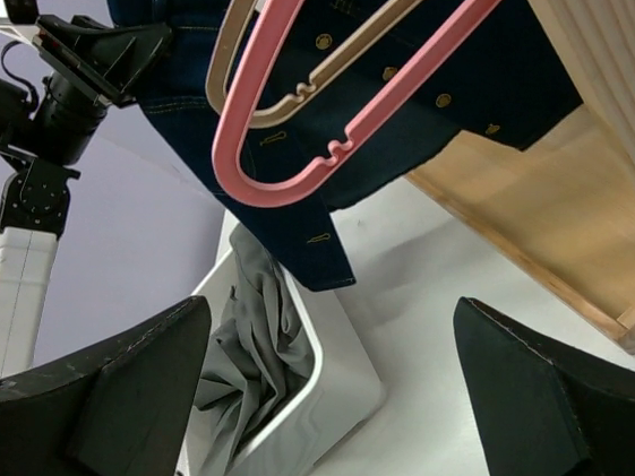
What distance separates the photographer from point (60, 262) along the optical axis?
92.3 cm

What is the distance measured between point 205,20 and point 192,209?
2.812 feet

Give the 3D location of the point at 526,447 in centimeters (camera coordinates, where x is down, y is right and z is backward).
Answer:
(4.5, 4.5, -9.3)

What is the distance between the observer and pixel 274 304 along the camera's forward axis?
0.60 metres

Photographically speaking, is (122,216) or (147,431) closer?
(147,431)

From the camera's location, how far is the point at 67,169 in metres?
0.49

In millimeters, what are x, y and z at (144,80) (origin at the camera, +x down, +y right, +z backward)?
(-155, -171, -445)

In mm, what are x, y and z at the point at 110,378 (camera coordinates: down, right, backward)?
(27, -39, -85)

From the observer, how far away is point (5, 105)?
44.7 centimetres

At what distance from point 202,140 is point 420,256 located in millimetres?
375

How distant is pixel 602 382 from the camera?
0.07 m

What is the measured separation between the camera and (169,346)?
11.5cm

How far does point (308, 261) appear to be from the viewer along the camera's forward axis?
0.57 meters

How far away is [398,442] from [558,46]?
50.5 centimetres

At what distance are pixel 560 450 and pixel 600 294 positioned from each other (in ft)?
1.56

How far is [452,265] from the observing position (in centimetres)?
63.8

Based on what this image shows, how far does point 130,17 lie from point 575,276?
53.8 centimetres

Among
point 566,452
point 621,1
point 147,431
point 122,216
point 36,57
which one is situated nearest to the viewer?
point 566,452

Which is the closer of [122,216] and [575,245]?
[575,245]

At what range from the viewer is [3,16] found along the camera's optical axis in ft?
1.37

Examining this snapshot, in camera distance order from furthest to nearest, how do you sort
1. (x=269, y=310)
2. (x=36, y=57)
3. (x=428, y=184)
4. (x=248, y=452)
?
1. (x=36, y=57)
2. (x=428, y=184)
3. (x=269, y=310)
4. (x=248, y=452)

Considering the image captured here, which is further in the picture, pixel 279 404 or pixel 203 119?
pixel 279 404

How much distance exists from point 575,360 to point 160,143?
1.16m
